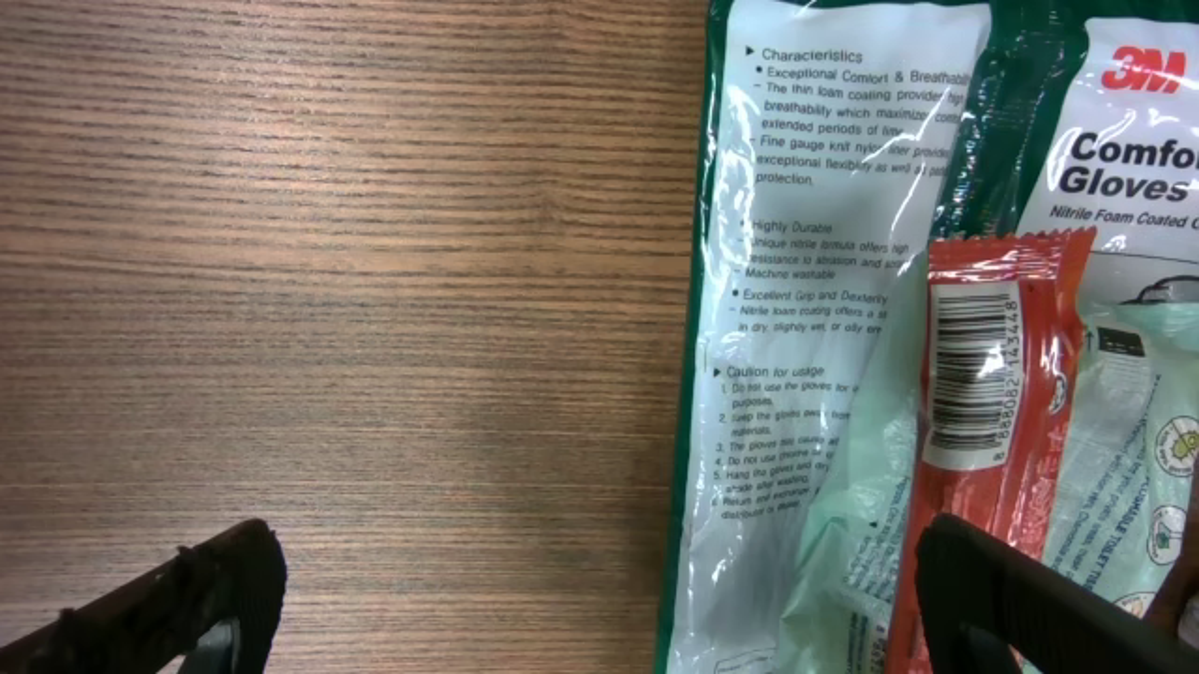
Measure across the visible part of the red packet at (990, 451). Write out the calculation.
True size ~ 2.6 cm
Endpoints: (920, 444), (1060, 459)
Apparent size = sqrt((1060 - 920)**2 + (459 - 444)**2) = 141 px
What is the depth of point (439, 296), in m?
0.146
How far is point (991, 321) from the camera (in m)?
0.100
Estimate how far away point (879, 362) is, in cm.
13.5
